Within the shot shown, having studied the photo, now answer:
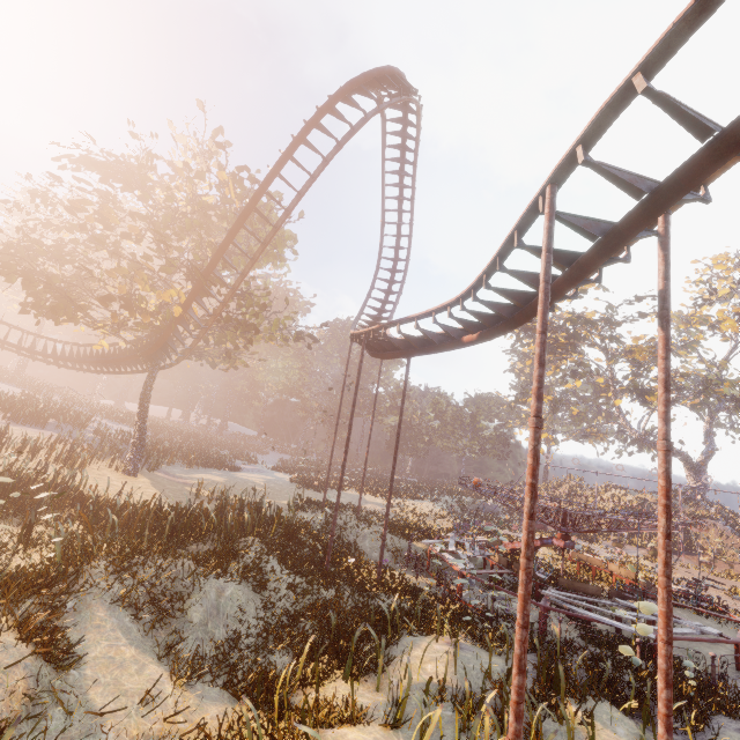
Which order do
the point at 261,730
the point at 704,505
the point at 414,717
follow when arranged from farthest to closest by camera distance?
the point at 704,505 → the point at 414,717 → the point at 261,730

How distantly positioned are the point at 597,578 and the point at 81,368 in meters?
37.3

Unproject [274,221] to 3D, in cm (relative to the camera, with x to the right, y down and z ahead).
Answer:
(-616, -959, 2388)

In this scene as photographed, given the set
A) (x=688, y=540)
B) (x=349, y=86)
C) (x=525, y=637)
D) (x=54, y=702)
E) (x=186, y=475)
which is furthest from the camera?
(x=688, y=540)

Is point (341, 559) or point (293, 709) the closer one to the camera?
point (293, 709)

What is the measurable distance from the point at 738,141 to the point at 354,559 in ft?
53.0

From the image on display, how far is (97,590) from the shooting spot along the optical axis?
8.04 m

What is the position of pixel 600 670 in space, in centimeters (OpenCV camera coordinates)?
(620, 806, 994)

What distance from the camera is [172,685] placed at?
6930 mm

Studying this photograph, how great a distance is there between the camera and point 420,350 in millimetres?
13375

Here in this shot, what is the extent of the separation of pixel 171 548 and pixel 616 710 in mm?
11385

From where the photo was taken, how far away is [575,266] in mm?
6707

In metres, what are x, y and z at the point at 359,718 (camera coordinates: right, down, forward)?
(-0.19, 6.13, 6.50)

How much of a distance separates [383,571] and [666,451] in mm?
12186

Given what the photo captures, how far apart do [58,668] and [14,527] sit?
280 inches

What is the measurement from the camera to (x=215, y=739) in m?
6.39

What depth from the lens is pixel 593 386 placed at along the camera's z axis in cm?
6456

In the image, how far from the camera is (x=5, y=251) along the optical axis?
682 inches

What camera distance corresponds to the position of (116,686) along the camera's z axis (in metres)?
6.38

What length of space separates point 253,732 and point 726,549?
44733 mm

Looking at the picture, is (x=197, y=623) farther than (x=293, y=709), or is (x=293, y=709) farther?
(x=197, y=623)

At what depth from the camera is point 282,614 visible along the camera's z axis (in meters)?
10.3

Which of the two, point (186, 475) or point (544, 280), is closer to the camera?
point (544, 280)
